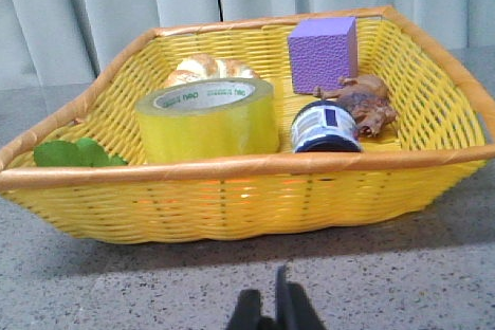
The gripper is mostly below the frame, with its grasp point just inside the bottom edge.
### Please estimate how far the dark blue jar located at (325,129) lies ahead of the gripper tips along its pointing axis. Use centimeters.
21.5 centimeters

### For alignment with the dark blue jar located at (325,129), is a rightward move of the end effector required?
Yes

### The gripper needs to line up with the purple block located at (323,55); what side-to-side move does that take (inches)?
Right: 2.1 inches

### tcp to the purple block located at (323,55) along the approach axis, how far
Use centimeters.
42.7 centimeters

